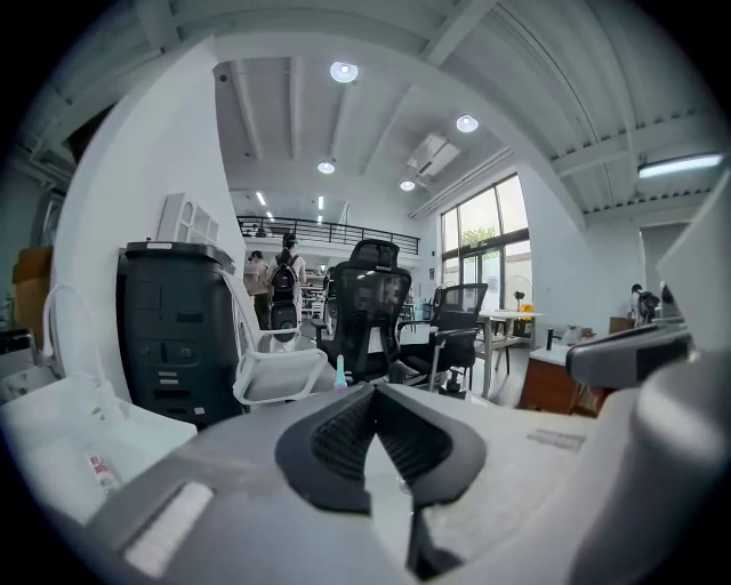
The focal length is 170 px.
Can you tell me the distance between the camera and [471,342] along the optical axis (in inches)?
40.39

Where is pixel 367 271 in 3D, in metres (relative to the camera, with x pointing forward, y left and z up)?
(0.931, 0.004, 0.129)

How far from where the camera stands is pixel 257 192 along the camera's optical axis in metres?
4.85

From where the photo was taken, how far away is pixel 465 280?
16.125 feet

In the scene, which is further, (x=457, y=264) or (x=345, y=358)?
(x=457, y=264)

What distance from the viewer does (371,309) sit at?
997mm

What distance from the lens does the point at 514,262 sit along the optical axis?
3436mm

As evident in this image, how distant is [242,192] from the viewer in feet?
15.65

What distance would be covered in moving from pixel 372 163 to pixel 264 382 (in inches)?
249.38

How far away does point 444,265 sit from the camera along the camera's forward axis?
5.66m

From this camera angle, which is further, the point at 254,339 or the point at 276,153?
the point at 276,153

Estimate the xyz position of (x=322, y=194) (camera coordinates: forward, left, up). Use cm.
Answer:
(541.7, 157.9, 350.1)

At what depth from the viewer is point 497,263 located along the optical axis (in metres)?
3.91

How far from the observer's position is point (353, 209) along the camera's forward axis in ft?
18.94

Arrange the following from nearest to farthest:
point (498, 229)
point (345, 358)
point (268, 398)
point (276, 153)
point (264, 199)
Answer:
point (268, 398) → point (345, 358) → point (498, 229) → point (276, 153) → point (264, 199)

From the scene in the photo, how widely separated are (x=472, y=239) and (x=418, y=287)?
2.58 m

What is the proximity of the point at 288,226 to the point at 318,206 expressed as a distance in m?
1.35

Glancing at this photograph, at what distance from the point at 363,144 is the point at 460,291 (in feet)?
17.66

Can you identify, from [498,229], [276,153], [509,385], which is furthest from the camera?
[276,153]

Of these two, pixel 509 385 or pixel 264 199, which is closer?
pixel 509 385

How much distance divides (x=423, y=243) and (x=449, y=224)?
3.888 feet

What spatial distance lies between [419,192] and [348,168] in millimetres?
2797

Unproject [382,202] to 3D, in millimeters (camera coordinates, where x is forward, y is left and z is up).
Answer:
(5935, -523, 3427)
